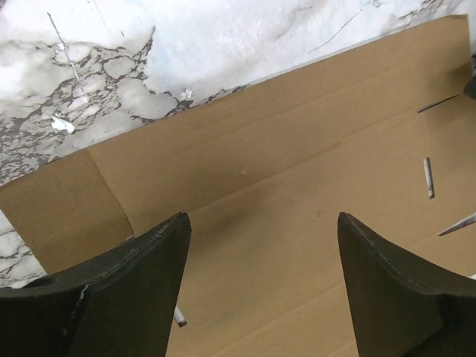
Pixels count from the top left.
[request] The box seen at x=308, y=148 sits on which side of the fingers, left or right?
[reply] Right.
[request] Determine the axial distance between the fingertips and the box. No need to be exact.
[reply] Approx. 50 millimetres.
